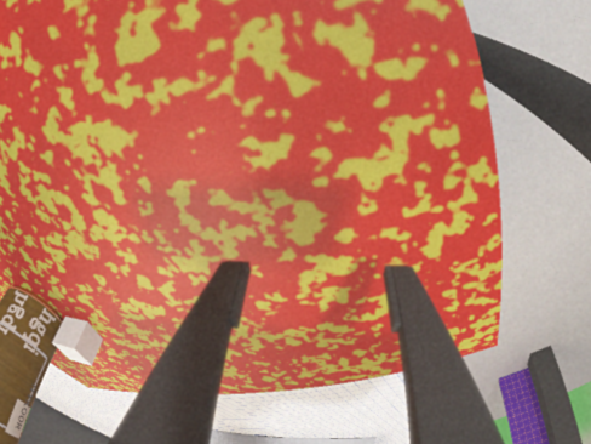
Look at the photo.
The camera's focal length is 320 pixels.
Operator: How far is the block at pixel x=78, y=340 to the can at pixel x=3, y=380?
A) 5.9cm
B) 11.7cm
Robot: A
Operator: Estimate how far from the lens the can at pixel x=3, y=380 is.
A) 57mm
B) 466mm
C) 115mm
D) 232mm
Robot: C
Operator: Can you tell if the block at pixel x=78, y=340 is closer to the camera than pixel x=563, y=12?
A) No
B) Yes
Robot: B
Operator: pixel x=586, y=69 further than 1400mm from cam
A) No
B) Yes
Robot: A
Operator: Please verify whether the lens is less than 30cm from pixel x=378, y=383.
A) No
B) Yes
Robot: B
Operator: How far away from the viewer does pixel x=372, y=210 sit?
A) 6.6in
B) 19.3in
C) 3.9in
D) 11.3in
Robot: C
